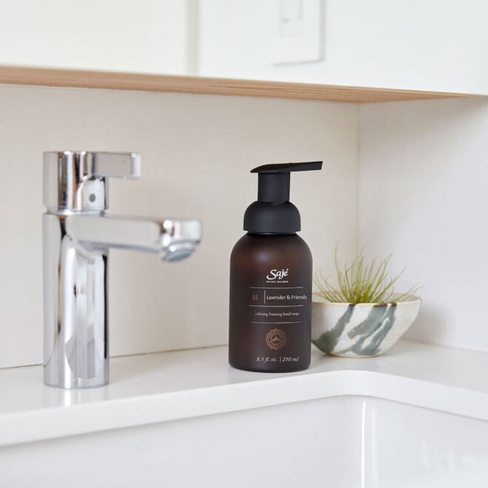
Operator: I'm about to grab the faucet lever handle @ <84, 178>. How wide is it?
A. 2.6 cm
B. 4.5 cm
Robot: B.
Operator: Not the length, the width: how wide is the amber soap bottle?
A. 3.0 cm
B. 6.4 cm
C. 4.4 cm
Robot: B.
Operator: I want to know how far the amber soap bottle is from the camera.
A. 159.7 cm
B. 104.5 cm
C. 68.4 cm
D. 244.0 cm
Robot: B.
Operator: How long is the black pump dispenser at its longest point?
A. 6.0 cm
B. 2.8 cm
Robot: A.
